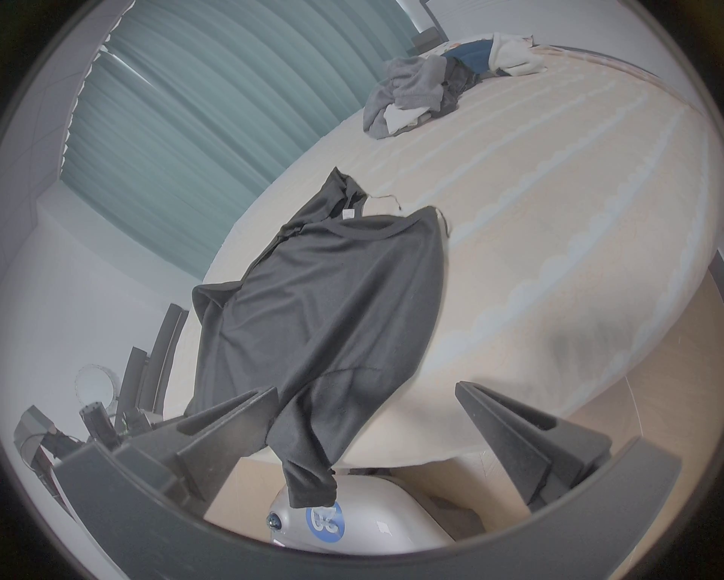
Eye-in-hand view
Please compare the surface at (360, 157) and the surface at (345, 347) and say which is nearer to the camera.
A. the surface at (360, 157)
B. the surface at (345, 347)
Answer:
B
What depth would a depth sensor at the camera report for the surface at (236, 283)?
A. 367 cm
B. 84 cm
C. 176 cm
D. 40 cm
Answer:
D
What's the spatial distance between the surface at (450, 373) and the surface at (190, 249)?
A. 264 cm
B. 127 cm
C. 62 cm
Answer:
A
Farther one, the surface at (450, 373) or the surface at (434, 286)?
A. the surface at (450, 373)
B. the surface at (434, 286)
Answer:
B
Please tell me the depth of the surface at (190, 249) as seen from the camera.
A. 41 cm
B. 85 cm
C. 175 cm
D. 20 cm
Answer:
C
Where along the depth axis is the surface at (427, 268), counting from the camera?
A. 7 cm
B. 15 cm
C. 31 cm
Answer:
B
